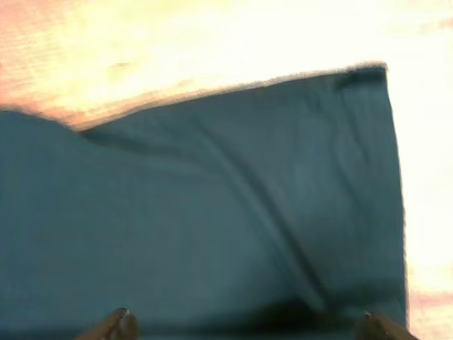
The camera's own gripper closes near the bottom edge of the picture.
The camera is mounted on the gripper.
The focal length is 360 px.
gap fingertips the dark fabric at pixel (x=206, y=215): 17.9cm.
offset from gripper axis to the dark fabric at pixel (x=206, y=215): 3.1cm to the left and 5.3cm down.
